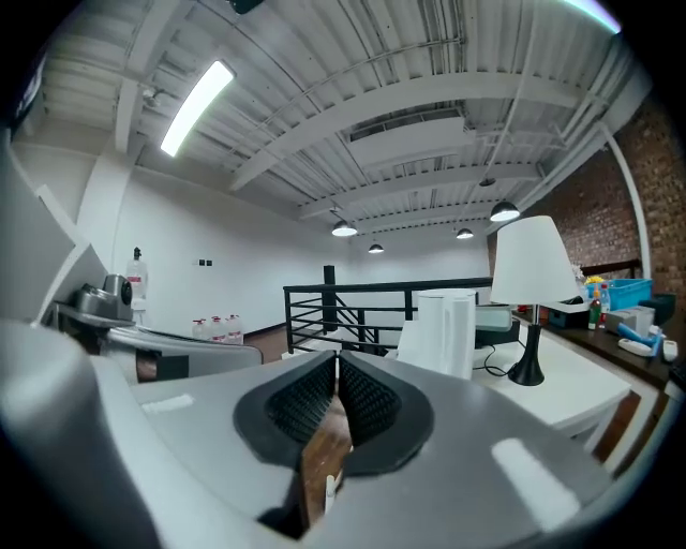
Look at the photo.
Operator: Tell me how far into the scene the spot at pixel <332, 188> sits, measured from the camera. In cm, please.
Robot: 319.1 cm.
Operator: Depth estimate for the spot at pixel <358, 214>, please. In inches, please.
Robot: 184.2 in.
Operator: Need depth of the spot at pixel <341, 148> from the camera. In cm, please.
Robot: 208.7 cm.
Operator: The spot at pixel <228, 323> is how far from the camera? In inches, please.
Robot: 87.3 in.
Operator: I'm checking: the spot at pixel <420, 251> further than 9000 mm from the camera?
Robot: Nope.
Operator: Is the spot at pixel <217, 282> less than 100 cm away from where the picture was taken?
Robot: Nope.
